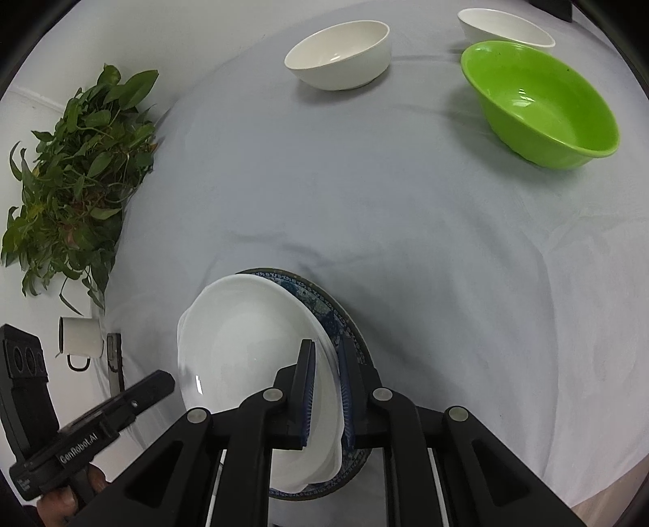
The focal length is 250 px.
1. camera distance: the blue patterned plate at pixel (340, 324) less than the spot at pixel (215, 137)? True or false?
True
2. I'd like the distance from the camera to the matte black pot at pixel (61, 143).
No matte black pot in view
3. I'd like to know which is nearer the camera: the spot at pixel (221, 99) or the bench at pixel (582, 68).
Can't see any bench
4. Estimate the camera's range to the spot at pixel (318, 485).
Approx. 13.1 cm
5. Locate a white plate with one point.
(243, 352)
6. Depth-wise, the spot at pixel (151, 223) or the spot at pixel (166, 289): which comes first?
The spot at pixel (166, 289)
